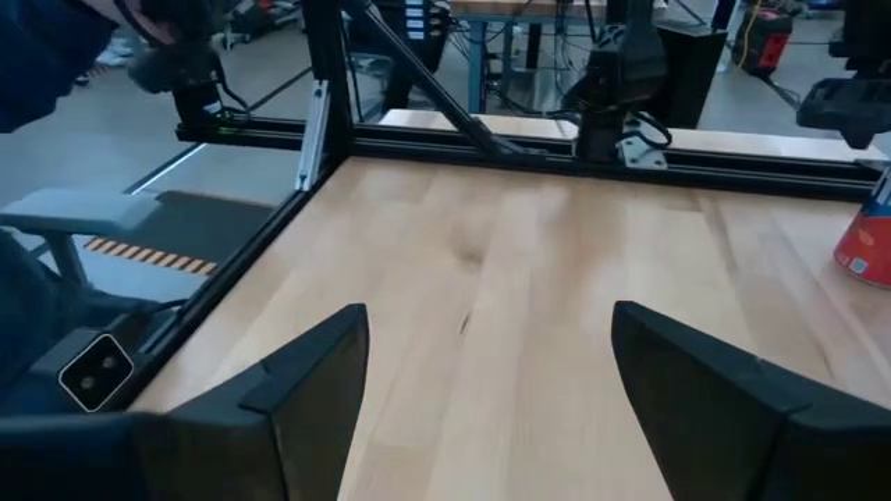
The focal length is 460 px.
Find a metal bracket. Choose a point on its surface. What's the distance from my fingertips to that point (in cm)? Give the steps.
Where the fingertips would meet: pixel (488, 326), depth ≈ 10.9 cm
Metal bracket: pixel (320, 102), depth ≈ 60.2 cm
Ahead = object depth - fingertip depth = 60.2 - 10.9 = 49.3 cm
Right of the fingertips ≈ -17.5 cm
Down from the fingertips ≈ -21.3 cm
Straight-line distance = √(ahead² + right² + down²) = √(49.3² + (-17.5)² + (-21.3)²) = 56.5 cm
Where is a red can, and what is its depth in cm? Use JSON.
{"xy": [865, 245], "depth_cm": 41.7}
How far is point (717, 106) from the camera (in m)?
2.885
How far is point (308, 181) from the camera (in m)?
0.586
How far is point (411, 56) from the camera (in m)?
0.568
